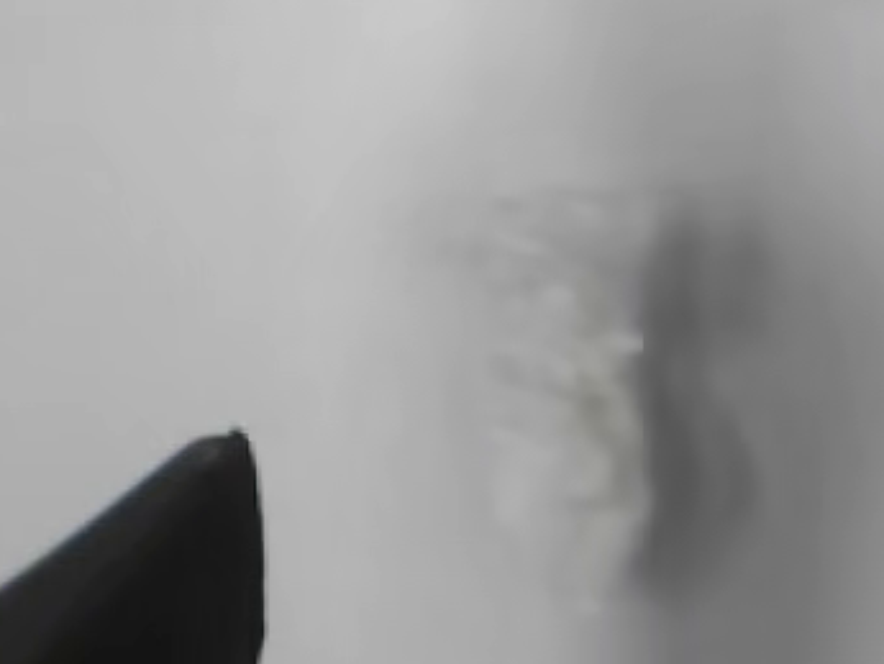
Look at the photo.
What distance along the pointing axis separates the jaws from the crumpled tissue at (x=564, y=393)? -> 17.6 centimetres
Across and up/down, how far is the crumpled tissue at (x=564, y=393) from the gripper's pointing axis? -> left 0.7 centimetres / down 8.3 centimetres
